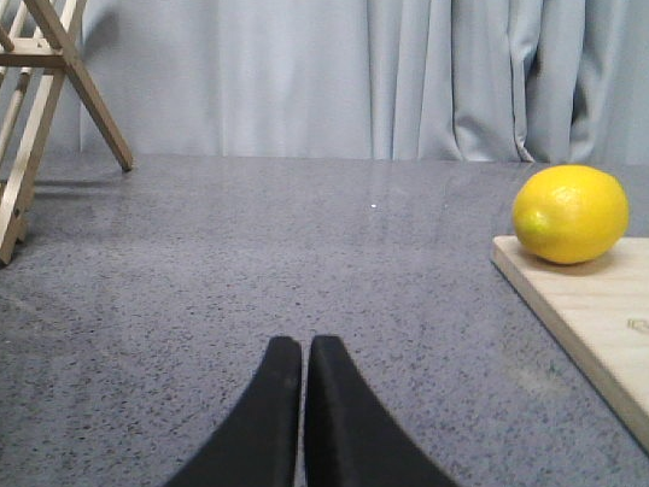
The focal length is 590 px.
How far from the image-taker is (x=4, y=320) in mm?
349

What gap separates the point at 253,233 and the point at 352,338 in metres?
0.183

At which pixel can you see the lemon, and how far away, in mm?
[571,213], 380 mm

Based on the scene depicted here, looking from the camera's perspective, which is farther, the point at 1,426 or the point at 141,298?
the point at 141,298

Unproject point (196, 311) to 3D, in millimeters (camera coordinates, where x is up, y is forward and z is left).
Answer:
(-42, 367, 79)

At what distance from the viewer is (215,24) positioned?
0.707 m

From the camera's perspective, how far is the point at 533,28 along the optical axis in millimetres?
692

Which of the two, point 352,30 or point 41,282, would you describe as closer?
point 41,282

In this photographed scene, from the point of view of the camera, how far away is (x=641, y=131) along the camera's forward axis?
2.586 ft

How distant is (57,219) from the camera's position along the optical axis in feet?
1.684

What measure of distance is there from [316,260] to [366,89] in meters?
0.362

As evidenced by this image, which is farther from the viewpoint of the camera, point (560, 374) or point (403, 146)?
point (403, 146)

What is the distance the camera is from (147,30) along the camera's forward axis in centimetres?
69.3

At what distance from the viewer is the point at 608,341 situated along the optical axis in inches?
12.38

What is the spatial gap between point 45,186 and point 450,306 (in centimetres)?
44.3

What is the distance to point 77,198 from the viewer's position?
57.3 cm

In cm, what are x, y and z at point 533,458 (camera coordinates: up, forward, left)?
(-8.9, 25.8, -8.7)

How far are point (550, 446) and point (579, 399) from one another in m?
0.043
